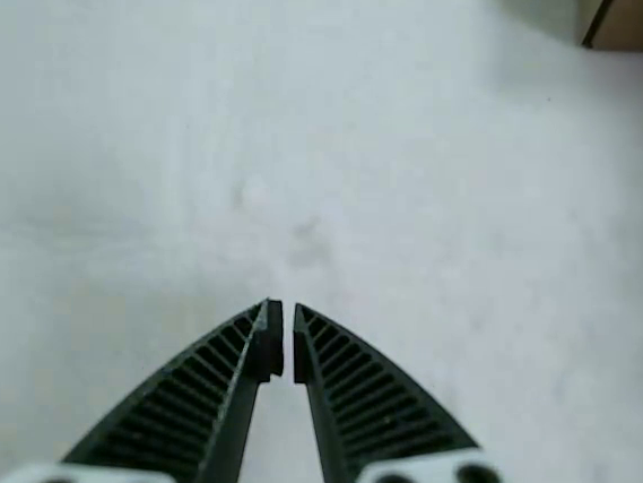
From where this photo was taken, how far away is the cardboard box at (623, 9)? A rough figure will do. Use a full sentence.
The range from the camera to the cardboard box at (623, 9) is 17 cm.
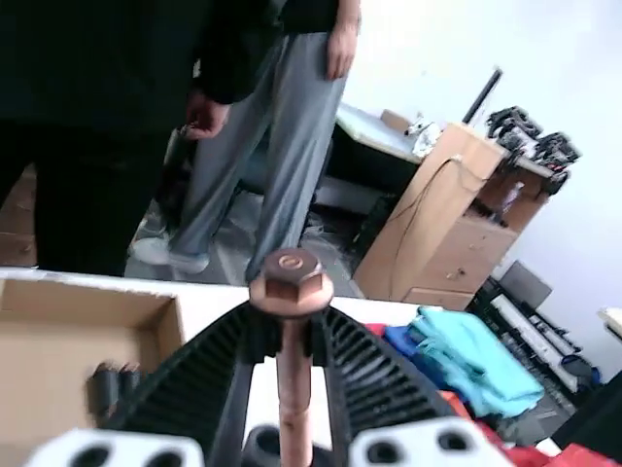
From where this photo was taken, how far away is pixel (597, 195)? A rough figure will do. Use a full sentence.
The range from the camera to pixel (597, 195) is 223 cm.
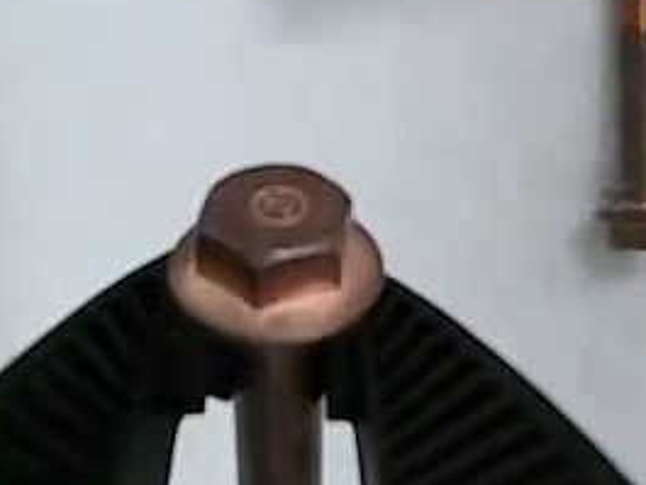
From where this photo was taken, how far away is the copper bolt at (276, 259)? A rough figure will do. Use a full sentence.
The range from the camera to the copper bolt at (276, 259) is 11 cm.
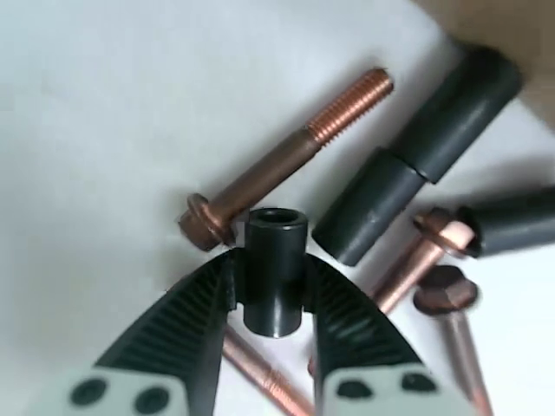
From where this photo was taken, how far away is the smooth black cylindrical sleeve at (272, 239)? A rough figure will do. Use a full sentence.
The range from the camera to the smooth black cylindrical sleeve at (272, 239) is 11 cm.
